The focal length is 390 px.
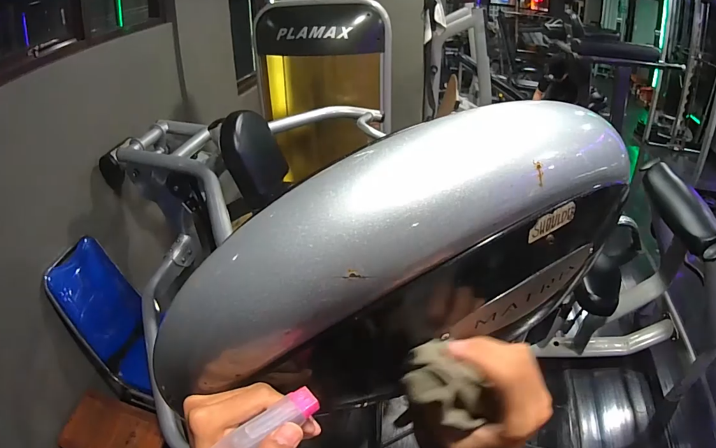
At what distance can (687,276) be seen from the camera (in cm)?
127.3

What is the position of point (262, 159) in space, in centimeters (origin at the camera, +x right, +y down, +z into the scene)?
(-30.3, -20.0, 120.7)

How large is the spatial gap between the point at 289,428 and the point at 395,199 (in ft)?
0.482

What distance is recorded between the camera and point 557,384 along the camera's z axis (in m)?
1.476

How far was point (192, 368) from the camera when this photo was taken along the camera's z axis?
0.844 feet

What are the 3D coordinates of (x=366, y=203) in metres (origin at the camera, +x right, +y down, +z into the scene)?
(0.004, -0.011, 0.210)

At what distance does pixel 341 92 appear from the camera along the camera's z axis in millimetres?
1641

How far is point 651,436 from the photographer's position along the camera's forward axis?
4.002 feet

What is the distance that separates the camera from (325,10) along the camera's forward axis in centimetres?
146.4

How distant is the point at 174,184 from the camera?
124.1 centimetres

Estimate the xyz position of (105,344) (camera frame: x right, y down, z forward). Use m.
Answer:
(-1.031, 0.515, 1.309)

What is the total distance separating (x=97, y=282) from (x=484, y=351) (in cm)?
154.4

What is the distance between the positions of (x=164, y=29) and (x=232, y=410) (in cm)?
181.6

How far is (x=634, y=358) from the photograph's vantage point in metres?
1.514

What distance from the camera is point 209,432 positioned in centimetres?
21.0

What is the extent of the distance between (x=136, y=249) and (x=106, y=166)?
382 mm
